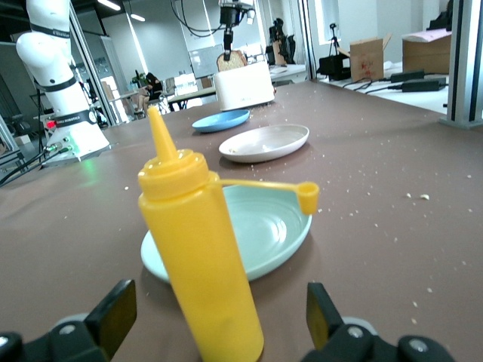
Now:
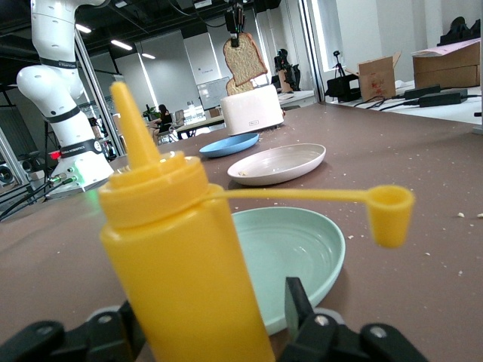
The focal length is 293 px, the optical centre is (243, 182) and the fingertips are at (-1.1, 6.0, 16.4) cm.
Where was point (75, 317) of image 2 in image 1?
[91, 270]
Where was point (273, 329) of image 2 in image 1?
[250, 277]
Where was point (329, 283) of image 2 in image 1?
[295, 244]
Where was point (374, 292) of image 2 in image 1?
[331, 252]
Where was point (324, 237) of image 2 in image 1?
[298, 209]
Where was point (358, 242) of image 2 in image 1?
[325, 215]
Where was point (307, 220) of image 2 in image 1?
[285, 196]
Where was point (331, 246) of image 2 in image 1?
[302, 217]
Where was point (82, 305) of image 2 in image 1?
[96, 261]
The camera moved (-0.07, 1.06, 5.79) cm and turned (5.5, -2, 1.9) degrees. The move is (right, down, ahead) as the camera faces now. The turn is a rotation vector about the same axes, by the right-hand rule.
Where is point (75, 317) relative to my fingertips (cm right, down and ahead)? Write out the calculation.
Match in image 1: (91, 270)
Lens distortion: small
Without the rotation = (91, 270) rotated by (-5.5, 2, -1.9) degrees = (102, 305)
Shift in x = 102 − 75 = 27 px
Pixels from centre = 102 − 243 = -141 px
Depth = (focal length × move right − pixels from centre × move ahead) / shift = (293 × (-0.07) − (-141) × 5.79) / 27 = (-20.51 − (-816.39)) / 27 = 795.88 / 27 = 29.5 cm
Right of the camera ≈ -17.2 cm
Down from the camera ≈ 13.8 cm
From the fingertips = (right, down, depth) − fingertips = (-17.2, 13.8, 29.5) − (-1.1, 6.0, 16.4) = (-16.1, 7.8, 13.1) cm
Is that point where the fingertips would close? no
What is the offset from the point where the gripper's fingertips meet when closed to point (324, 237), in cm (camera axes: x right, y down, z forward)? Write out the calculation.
Match in image 1: (298, 209)
Lens distortion: small, but the shift is too small to rely on once the turn is undone
Depth ≈ 28.7 cm
Right of the camera = (x − centre x) × depth / focal length = (324 − 243) × 28.7 / 293 = 7.9 cm
Down from the camera = (y − centre y) × depth / focal length = (237 − 182) × 28.7 / 293 = 5.4 cm
From the fingertips = (right, down, depth) − fingertips = (7.9, 5.4, 28.7) − (-1.1, 6.0, 16.4) = (9.0, -0.6, 12.3) cm
Is that point where the fingertips would close? no
